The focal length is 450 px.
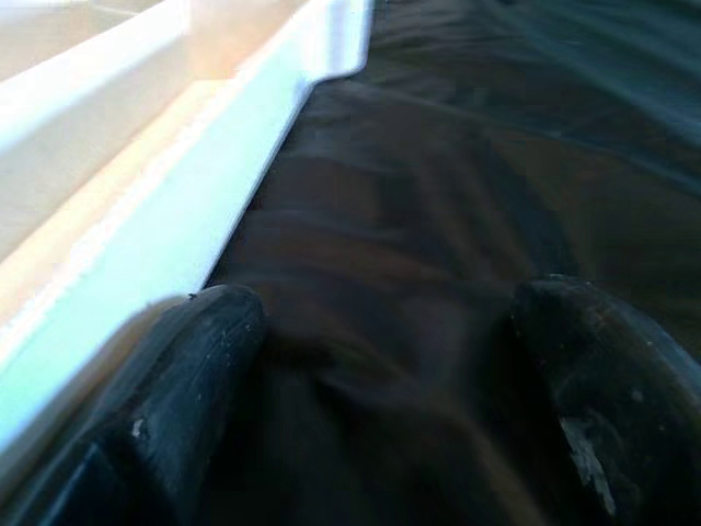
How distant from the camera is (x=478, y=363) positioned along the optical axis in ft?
0.305

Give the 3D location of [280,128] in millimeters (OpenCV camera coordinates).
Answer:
(-22, -40, 138)

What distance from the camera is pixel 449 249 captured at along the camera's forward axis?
0.412 feet

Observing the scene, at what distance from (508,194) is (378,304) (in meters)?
0.065

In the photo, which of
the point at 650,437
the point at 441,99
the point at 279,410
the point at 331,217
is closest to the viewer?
the point at 650,437

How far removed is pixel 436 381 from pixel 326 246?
5.3cm

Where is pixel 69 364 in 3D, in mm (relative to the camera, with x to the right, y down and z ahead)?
(-43, 16, 68)

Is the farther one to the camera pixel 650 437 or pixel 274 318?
pixel 274 318

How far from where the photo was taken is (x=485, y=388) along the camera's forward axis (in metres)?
0.088

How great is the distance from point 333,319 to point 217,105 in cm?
5.6

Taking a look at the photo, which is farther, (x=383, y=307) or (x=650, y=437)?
(x=383, y=307)

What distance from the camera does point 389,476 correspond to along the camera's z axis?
2.99 inches

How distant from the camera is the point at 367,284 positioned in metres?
0.113

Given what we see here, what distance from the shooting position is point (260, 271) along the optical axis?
11.7 cm

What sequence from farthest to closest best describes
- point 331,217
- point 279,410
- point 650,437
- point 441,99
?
point 441,99 > point 331,217 > point 279,410 > point 650,437

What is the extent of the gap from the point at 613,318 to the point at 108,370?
0.086 meters

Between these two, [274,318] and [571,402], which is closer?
[571,402]

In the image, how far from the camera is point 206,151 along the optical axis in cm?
9.8

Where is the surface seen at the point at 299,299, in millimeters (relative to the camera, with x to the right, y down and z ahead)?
(-13, 10, 109)

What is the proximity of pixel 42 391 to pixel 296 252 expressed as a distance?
71 mm

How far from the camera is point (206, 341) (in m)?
0.071

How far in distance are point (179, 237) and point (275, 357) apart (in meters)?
0.032

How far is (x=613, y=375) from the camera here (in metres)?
0.067
